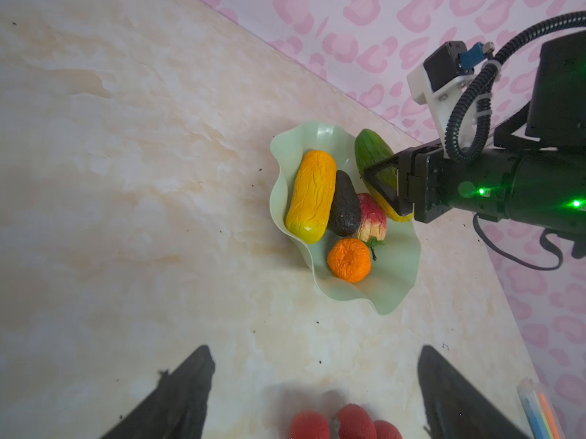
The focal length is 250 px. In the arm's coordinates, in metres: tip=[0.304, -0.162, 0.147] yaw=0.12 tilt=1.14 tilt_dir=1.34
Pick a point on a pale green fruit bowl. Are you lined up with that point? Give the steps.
Pale green fruit bowl: at (384, 288)
Going straight down, the gripper lands at: (203, 372)
Gap right in the image ≈ 0.165 m
Gap up in the image ≈ 0.077 m
Image right, in the arm's axes = (cos(yaw), sin(yaw)) = (cos(0.12), sin(0.12)) = (0.993, 0.120)
Image up, in the arm's axes = (-sin(yaw), cos(yaw)) = (-0.120, 0.993)
Move = gap right × image right + gap up × image up = 0.165 × (0.993, 0.120) + 0.077 × (-0.120, 0.993) = (0.155, 0.096) m
Goal = tip + move = (0.304, -0.162) + (0.155, 0.096) = (0.459, -0.066) m
Length of the move = √(0.155² + 0.096²) = 0.182 m
Lined up (within 0.02 m)? 0.182 ≥ 0.02, so no
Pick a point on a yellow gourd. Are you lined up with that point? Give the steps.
Yellow gourd: at (313, 188)
Going straight down, the gripper lands at: (203, 372)
Gap right in the image ≈ 0.069 m
Gap up in the image ≈ 0.170 m
Image right, in the arm's axes = (cos(yaw), sin(yaw)) = (cos(0.12), sin(0.12)) = (0.993, 0.120)
Image up, in the arm's axes = (-sin(yaw), cos(yaw)) = (-0.120, 0.993)
Move = gap right × image right + gap up × image up = 0.069 × (0.993, 0.120) + 0.170 × (-0.120, 0.993) = (0.048, 0.177) m
Goal = tip + move = (0.304, -0.162) + (0.048, 0.177) = (0.352, 0.015) m
Length of the move = √(0.048² + 0.177²) = 0.183 m
Lined up (within 0.02 m)? 0.183 ≥ 0.02, so no
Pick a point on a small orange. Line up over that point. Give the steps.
Small orange: at (348, 258)
Going straight down, the gripper lands at: (203, 372)
Gap right in the image ≈ 0.126 m
Gap up in the image ≈ 0.107 m
Image right, in the arm's axes = (cos(yaw), sin(yaw)) = (cos(0.12), sin(0.12)) = (0.993, 0.120)
Image up, in the arm's axes = (-sin(yaw), cos(yaw)) = (-0.120, 0.993)
Move = gap right × image right + gap up × image up = 0.126 × (0.993, 0.120) + 0.107 × (-0.120, 0.993) = (0.112, 0.121) m
Goal = tip + move = (0.304, -0.162) + (0.112, 0.121) = (0.416, -0.041) m
Length of the move = √(0.112² + 0.121²) = 0.165 m
Already lined up (within 0.02 m)? 0.165 ≥ 0.02, so no
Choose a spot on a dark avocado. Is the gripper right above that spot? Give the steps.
Dark avocado: at (345, 211)
Going straight down, the gripper lands at: (203, 372)
Gap right in the image ≈ 0.112 m
Gap up in the image ≈ 0.155 m
Image right, in the arm's axes = (cos(yaw), sin(yaw)) = (cos(0.12), sin(0.12)) = (0.993, 0.120)
Image up, in the arm's axes = (-sin(yaw), cos(yaw)) = (-0.120, 0.993)
Move = gap right × image right + gap up × image up = 0.112 × (0.993, 0.120) + 0.155 × (-0.120, 0.993) = (0.093, 0.167) m
Goal = tip + move = (0.304, -0.162) + (0.093, 0.167) = (0.397, 0.005) m
Length of the move = √(0.093² + 0.167²) = 0.191 m
Lined up (within 0.02 m)? 0.191 ≥ 0.02, so no
